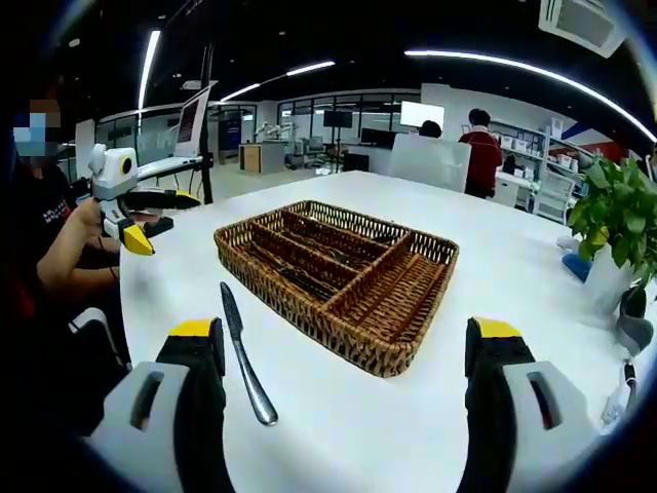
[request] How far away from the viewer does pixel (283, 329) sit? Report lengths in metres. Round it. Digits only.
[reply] 0.23
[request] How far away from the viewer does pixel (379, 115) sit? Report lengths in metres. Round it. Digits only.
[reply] 4.85
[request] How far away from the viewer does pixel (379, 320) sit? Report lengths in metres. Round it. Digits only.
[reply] 0.24
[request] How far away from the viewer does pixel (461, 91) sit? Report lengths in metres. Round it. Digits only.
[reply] 3.39
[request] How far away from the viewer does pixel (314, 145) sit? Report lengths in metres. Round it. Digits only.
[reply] 5.19
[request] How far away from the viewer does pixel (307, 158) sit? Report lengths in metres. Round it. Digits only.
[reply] 5.13
